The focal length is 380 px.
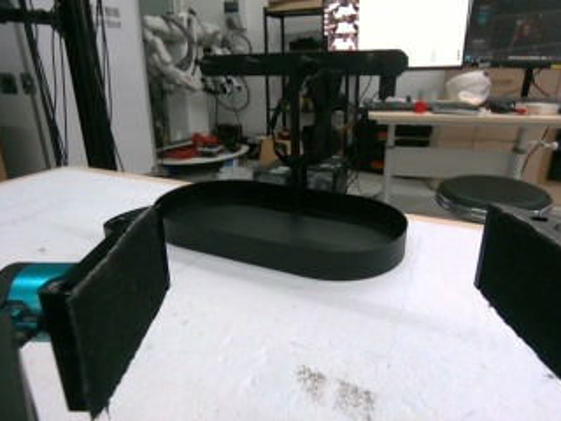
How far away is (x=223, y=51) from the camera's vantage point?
3.218 meters

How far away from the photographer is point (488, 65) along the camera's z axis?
1660 mm

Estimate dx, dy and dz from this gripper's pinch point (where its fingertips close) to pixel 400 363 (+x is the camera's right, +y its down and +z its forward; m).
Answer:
(0.069, 0.094, 0.135)

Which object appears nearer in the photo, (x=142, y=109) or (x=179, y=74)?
(x=142, y=109)

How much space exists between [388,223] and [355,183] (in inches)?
88.40

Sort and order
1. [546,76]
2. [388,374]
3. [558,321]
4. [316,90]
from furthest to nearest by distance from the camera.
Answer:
[546,76] > [316,90] > [388,374] > [558,321]

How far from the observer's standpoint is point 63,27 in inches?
52.18

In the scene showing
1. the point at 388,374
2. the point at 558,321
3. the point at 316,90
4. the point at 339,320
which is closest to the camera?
the point at 558,321

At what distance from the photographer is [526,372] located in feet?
0.780

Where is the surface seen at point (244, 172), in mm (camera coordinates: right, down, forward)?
(-284, -299, 3029)

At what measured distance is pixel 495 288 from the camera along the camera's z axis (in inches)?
3.63

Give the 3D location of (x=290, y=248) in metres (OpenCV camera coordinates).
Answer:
(0.009, 0.034, 0.348)

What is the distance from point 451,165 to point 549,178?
2.958ft

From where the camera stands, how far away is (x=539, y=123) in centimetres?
133.2

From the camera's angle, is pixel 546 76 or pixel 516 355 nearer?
pixel 516 355

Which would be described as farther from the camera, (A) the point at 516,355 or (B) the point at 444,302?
(B) the point at 444,302

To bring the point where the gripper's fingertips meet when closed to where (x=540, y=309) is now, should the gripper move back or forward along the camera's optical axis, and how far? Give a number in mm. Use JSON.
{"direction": "back", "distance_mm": 35}

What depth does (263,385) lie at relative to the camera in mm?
233

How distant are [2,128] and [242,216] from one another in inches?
91.28

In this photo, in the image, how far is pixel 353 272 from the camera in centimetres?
34.1

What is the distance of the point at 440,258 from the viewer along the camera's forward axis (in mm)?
379

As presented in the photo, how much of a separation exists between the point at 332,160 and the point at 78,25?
128.5cm

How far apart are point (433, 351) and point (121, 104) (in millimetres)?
2549

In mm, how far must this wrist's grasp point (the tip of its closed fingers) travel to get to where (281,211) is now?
388

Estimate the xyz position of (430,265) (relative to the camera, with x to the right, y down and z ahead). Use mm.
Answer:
(145, 53, 367)

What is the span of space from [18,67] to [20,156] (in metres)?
0.510

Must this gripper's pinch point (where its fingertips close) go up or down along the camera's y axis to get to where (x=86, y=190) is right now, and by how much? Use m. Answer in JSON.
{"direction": "up", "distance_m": 0.039}
